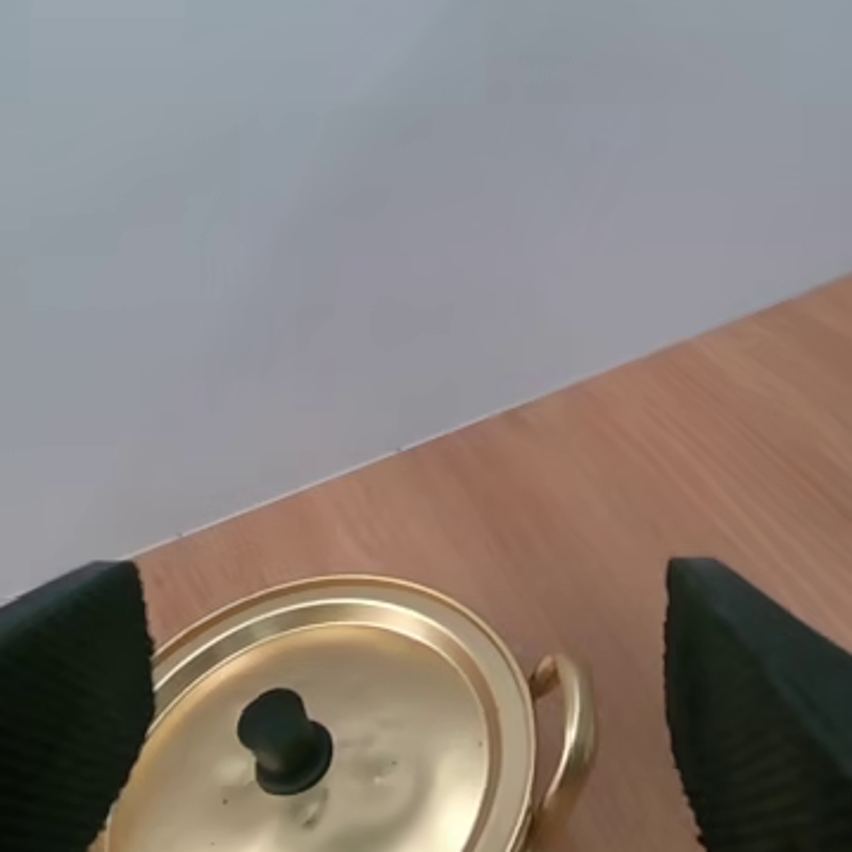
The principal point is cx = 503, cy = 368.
Query: I need the 3D location of the round black knob in the camera's coordinate frame (x right, y down, z forward). What is it in centimetres?
Result: (-6.8, 12.4, 29.9)
Query: camera frame is x right, y down, z forward. where is the lid, in centimetres?
Result: (-5.7, 13.7, 30.3)
